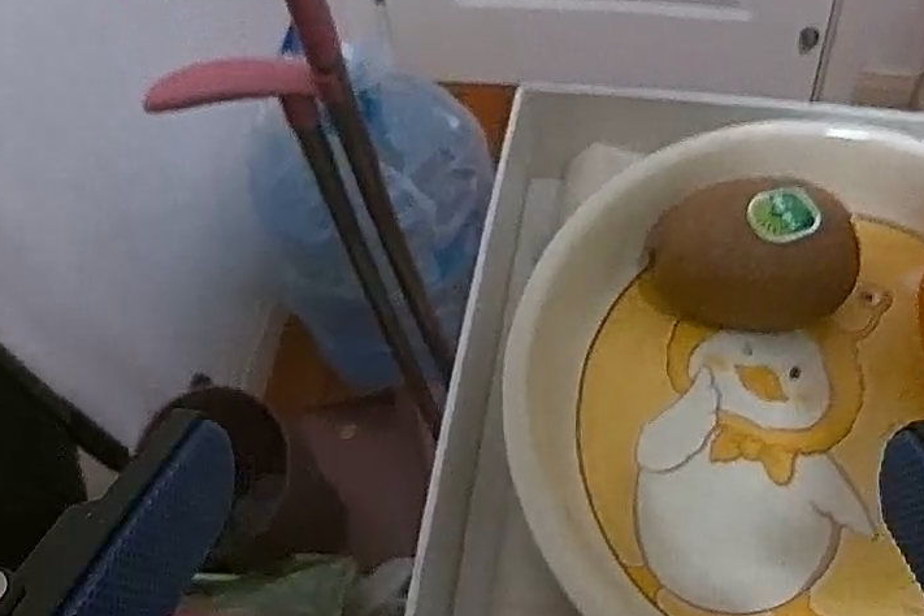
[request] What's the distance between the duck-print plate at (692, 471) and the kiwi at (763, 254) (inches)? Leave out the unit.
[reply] 2.5
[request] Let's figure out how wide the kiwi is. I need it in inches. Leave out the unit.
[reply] 2.4
